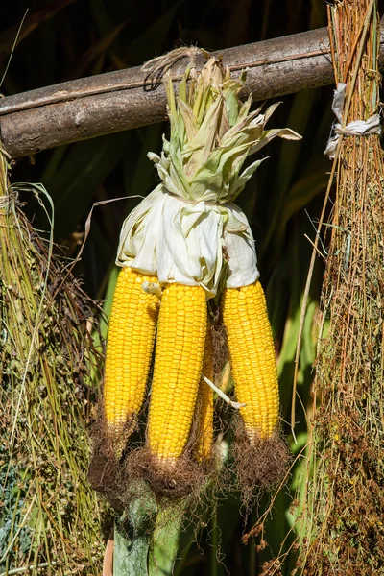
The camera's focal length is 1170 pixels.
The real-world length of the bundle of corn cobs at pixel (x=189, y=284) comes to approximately 0.380m.
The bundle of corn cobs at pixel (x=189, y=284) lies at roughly 1.023m from the camera.
